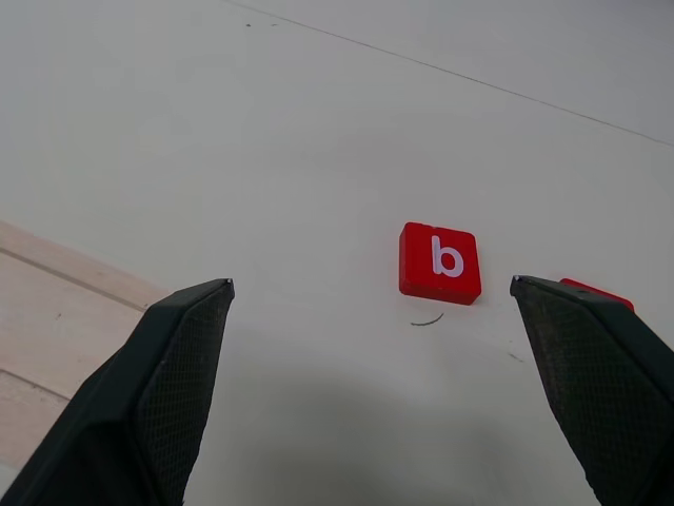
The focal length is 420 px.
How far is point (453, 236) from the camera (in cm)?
19.4
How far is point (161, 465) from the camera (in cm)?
6.3
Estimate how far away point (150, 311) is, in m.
0.076
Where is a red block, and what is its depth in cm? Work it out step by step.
Pixel: (438, 257)
Endpoints: (400, 257), (479, 270)
Size in the image = sqrt((479 - 400)^2 + (270 - 257)^2) = 80 px
True size: about 3.6 cm
Depth = focal length * true size / size in the image = 420 * 3.6 / 80 = 18.9 cm
